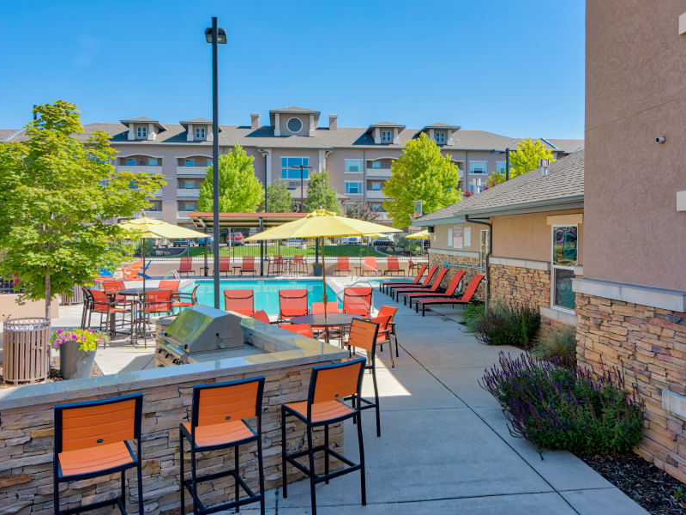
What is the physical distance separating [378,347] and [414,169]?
32.7 meters

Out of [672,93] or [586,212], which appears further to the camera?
[586,212]

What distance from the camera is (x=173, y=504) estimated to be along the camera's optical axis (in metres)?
3.95

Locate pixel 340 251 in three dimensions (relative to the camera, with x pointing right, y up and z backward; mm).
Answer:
(-168, 546, -40824)

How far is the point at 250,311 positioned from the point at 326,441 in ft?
20.2

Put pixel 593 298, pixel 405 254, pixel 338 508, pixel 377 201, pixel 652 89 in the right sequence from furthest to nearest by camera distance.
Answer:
1. pixel 377 201
2. pixel 405 254
3. pixel 593 298
4. pixel 652 89
5. pixel 338 508

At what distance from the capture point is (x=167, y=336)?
20.7ft

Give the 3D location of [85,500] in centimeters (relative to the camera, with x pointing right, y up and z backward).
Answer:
(-187, -176, -355)

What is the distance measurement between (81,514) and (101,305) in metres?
8.57

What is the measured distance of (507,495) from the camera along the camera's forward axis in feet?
13.9

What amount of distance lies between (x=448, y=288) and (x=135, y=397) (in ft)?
43.5

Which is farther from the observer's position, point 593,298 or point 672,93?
point 593,298

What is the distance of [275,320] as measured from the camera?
39.9ft

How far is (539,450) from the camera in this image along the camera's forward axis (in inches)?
200

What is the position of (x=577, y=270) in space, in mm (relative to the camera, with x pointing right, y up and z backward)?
(4278, -241, -8753)

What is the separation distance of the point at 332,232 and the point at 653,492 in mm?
4911

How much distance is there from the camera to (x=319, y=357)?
467 centimetres

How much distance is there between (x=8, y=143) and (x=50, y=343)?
3414 millimetres

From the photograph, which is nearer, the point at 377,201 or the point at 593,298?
the point at 593,298

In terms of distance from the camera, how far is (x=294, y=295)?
1234 centimetres

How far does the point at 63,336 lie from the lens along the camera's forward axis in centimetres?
730

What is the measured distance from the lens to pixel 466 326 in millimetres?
12331

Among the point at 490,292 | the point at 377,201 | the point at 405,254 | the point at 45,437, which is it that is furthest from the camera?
the point at 377,201
